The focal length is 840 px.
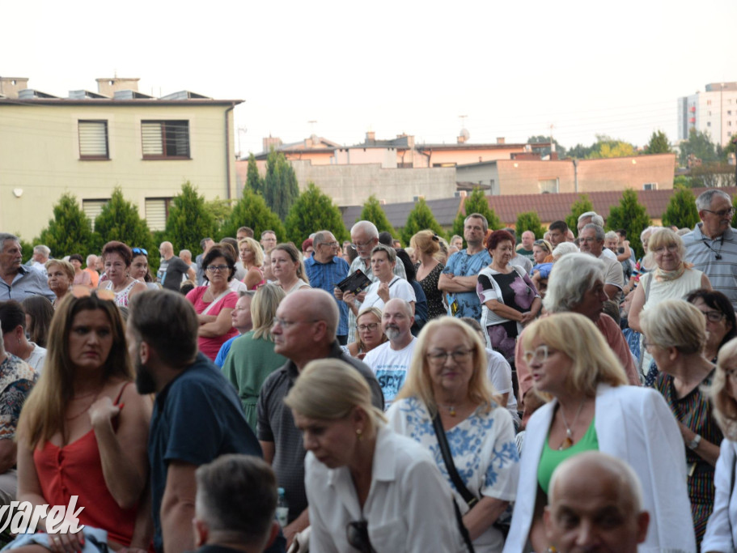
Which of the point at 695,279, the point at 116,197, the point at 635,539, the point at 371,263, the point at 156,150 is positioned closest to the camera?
the point at 635,539

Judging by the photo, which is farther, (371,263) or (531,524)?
(371,263)

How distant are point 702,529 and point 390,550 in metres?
1.74

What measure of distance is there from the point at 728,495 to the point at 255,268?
21.6 feet

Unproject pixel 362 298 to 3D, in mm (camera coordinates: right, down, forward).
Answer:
(-67, 227, 8734)

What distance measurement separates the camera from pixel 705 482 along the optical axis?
418 centimetres

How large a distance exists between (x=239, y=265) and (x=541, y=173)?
55.7m

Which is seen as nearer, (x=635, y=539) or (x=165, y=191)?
(x=635, y=539)

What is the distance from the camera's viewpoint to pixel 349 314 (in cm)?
923

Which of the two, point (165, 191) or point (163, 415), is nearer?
point (163, 415)

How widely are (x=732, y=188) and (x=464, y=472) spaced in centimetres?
4651

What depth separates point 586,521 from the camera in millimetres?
2580

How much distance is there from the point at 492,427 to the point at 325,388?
1.00 metres

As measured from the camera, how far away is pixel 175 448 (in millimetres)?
3310

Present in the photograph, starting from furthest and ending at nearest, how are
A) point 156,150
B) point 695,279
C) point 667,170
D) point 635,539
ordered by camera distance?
1. point 667,170
2. point 156,150
3. point 695,279
4. point 635,539

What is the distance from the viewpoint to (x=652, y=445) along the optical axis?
11.4 ft

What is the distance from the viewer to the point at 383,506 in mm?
3219

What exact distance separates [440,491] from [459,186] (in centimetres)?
6275

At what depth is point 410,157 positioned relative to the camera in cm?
7700

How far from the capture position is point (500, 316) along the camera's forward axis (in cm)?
796

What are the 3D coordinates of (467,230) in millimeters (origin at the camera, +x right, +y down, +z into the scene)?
(1076, -503, 9157)

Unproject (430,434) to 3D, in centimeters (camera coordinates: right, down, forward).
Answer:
(28, 72, 382)

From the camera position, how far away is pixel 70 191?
119 ft
